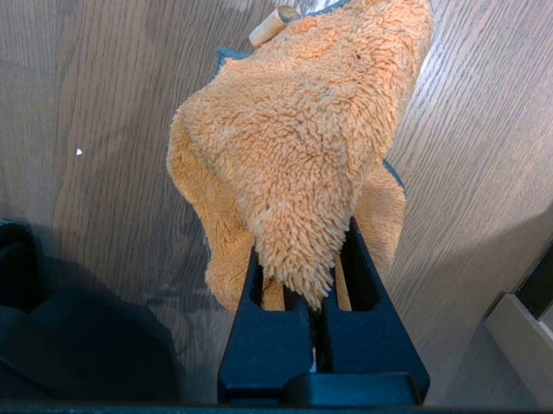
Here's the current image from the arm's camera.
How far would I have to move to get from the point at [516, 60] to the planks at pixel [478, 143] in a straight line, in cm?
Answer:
9.2 centimetres
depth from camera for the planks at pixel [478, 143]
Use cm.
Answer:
42.7 centimetres
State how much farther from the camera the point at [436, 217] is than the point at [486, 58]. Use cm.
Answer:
7.5 centimetres
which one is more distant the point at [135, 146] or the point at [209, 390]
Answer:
The point at [209, 390]
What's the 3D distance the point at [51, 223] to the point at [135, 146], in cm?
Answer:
16.3 centimetres
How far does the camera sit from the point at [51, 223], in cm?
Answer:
47.2 centimetres
